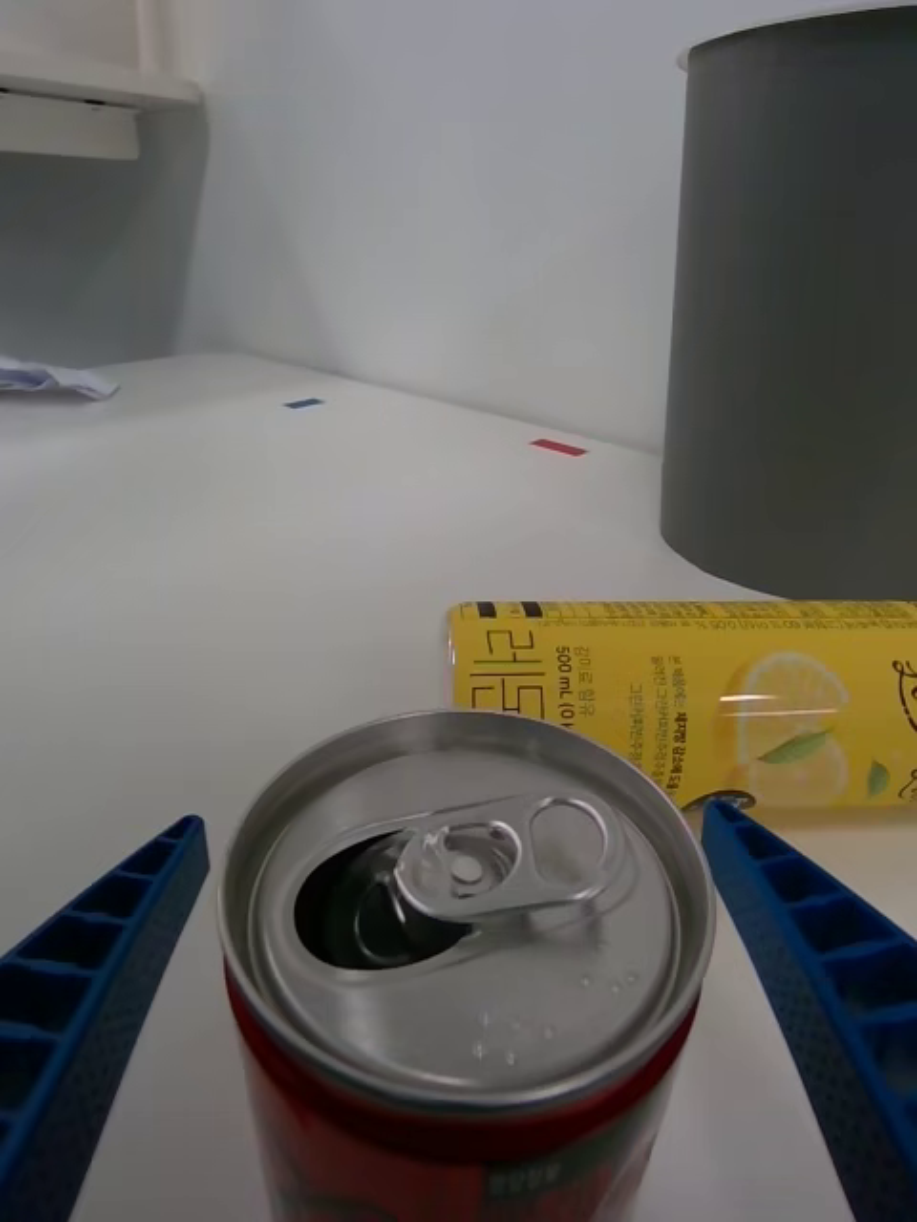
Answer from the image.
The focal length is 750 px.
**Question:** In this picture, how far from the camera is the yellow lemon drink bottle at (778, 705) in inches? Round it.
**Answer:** 8

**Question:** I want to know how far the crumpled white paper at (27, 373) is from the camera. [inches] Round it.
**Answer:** 26

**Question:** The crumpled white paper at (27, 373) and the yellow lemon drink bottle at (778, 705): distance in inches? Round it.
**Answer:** 27

